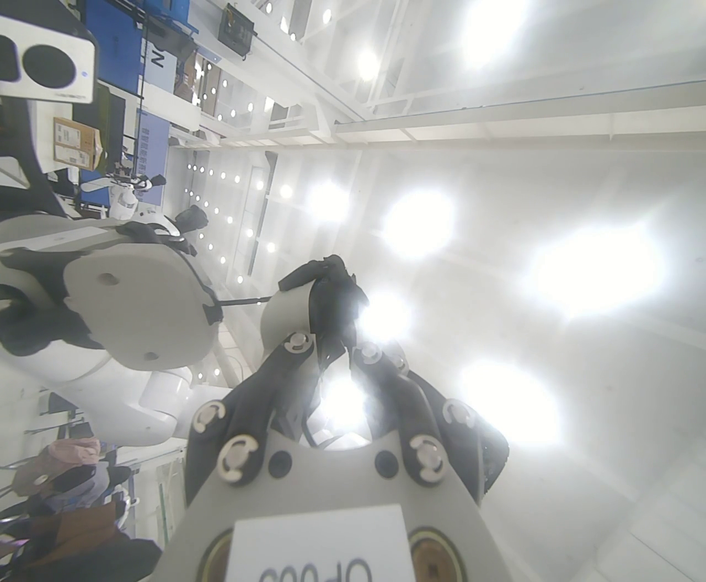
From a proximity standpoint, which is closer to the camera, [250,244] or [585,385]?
[585,385]

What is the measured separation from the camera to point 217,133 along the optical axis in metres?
6.056

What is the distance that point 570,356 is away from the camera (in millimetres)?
3077

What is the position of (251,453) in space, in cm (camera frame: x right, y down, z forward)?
(-2.2, 4.2, 6.2)

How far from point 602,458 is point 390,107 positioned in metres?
5.986

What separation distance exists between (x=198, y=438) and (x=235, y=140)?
730.0 centimetres

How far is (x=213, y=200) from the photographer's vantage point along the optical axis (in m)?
6.955

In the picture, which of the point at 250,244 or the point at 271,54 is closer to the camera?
the point at 271,54

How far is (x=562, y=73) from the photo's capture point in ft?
9.508

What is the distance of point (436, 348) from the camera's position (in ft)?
12.982

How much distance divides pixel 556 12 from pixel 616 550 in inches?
253.24

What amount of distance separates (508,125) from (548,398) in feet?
11.765

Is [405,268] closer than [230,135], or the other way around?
[405,268]

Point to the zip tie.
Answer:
[244, 301]

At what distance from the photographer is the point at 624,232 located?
262.3 centimetres

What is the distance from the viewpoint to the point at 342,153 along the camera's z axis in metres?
4.977

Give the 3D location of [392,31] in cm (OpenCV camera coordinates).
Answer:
(88.5, -430.5, 411.1)

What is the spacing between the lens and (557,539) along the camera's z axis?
3.135 meters
